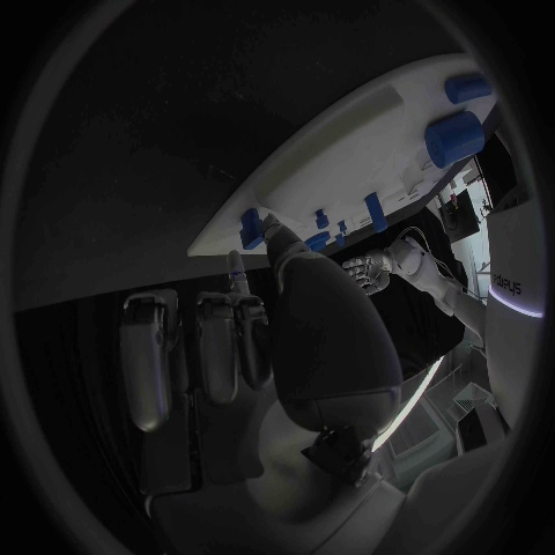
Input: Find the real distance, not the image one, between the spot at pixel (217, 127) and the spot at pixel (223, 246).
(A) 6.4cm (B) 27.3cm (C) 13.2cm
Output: (C)
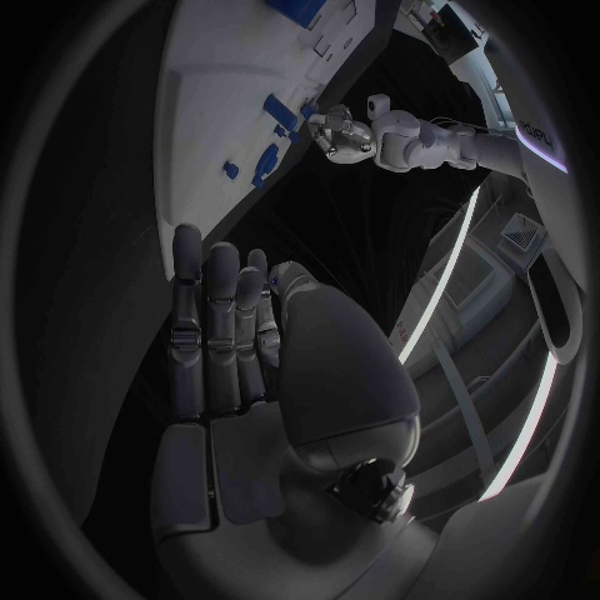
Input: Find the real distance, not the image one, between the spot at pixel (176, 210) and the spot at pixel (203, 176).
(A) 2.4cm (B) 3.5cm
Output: (B)
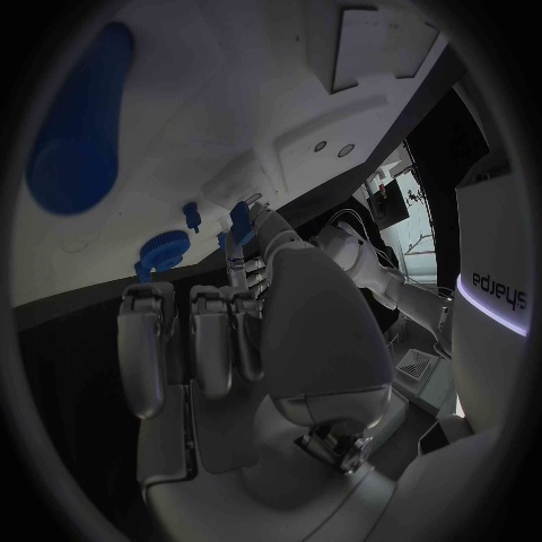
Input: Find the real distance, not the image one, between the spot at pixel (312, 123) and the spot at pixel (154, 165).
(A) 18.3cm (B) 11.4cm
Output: (B)
